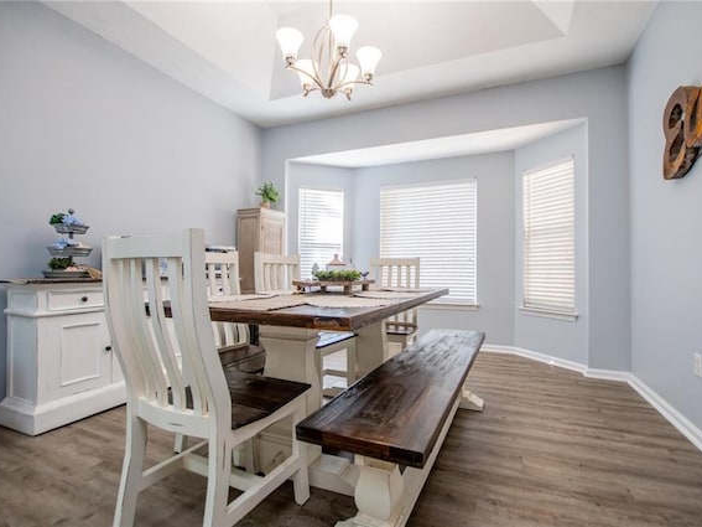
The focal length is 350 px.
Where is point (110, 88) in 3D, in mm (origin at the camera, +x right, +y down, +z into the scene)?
(-2043, -1489, 3032)

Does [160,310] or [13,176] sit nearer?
[160,310]

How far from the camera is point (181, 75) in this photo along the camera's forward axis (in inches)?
139

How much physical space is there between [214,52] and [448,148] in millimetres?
2679

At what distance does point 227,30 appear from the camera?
3207 mm

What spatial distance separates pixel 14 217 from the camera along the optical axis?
2425 millimetres

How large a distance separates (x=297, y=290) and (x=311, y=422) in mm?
1136

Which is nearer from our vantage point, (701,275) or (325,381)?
(701,275)

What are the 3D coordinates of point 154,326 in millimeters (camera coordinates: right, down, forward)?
(-631, 203, 1140)

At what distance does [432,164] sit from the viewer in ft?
15.3

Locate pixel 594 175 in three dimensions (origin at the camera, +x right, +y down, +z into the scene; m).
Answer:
(2.31, -0.83, 3.22)

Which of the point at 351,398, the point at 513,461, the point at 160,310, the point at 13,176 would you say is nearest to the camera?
the point at 160,310

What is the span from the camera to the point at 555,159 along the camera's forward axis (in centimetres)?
368

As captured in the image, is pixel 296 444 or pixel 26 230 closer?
pixel 296 444

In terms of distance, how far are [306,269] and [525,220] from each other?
2945mm

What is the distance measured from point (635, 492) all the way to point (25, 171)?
13.2 feet

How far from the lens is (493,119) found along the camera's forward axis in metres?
3.62

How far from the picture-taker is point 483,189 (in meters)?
4.34

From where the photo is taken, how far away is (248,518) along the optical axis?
1392 millimetres

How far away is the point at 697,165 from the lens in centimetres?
200

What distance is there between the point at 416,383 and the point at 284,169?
3.83 meters

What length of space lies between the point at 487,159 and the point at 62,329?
4461mm

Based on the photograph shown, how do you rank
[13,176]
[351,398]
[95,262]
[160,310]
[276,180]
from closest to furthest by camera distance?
[160,310]
[351,398]
[13,176]
[95,262]
[276,180]
